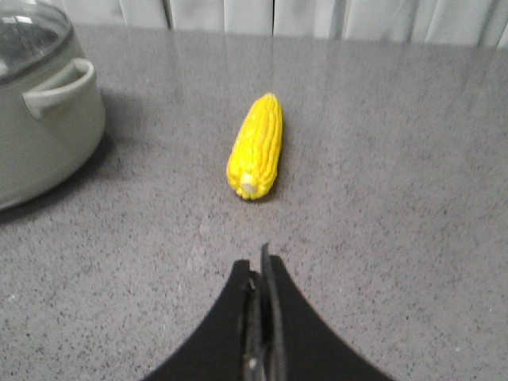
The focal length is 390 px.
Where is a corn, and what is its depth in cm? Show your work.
Location: (251, 171)
Endpoints: (236, 138), (278, 153)
Span in the image = sqrt((278 - 236)**2 + (153 - 138)**2) = 45 px
Actual span ~ 4.8 cm
Distance from the camera = focal length * actual span / span in the image = 390 * 4.8 / 45 = 41.6 cm
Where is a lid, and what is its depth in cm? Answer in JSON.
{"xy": [36, 29], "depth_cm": 44.9}
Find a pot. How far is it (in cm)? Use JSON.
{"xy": [51, 107], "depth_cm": 35.3}
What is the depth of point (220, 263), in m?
0.349
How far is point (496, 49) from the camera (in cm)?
66.2
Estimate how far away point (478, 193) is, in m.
0.410
